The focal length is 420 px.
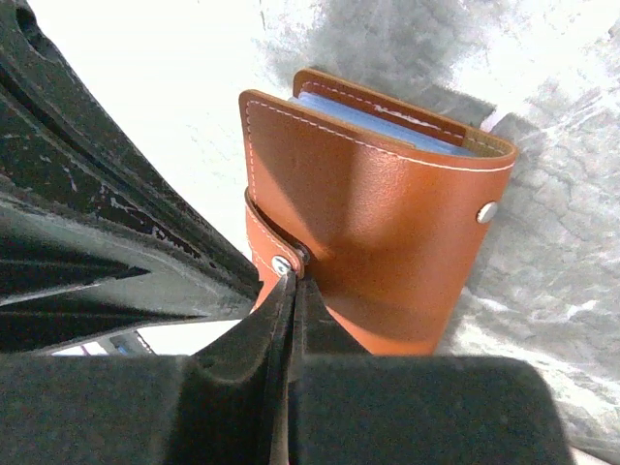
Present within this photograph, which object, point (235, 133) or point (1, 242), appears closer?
point (1, 242)

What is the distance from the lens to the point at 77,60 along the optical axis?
0.724ft

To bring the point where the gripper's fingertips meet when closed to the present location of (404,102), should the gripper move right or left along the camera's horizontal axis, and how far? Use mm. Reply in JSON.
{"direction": "right", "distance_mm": 31}

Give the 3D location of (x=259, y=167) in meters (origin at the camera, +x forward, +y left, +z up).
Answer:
(0.137, 0.017, 0.021)

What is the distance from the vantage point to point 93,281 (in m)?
0.089

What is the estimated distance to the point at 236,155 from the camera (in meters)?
0.176

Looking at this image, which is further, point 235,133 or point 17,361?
point 235,133

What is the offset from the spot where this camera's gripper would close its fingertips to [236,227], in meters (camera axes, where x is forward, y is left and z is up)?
(0.052, 0.030, 0.021)

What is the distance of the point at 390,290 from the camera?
0.418 feet

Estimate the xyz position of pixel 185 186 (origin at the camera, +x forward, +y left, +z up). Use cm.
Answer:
(21.3, 6.3, 2.3)

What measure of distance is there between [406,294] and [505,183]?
4.3 centimetres

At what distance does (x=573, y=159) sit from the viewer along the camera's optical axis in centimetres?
9.9

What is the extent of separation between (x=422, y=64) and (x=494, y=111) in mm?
23

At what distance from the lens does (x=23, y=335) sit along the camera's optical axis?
9.7 cm

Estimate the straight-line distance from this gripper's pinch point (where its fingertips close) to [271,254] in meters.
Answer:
0.014

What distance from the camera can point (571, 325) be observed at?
119 millimetres

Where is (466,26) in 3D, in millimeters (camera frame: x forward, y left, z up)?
(100, -38, 49)

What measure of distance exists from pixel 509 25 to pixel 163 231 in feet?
0.293

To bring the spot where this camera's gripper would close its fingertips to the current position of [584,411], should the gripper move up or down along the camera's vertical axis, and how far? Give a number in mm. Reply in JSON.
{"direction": "down", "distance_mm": 38}

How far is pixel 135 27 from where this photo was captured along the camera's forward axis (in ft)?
0.584

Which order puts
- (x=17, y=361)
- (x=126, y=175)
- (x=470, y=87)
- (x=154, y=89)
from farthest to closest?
(x=154, y=89) > (x=470, y=87) > (x=126, y=175) > (x=17, y=361)

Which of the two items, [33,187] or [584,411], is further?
[584,411]

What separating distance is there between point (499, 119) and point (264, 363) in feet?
0.270

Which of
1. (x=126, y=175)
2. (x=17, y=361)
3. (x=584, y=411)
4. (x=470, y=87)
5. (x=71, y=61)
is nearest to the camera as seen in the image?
(x=17, y=361)

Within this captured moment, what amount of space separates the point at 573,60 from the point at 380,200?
0.173 ft

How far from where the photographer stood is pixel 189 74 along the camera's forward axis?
0.170 metres
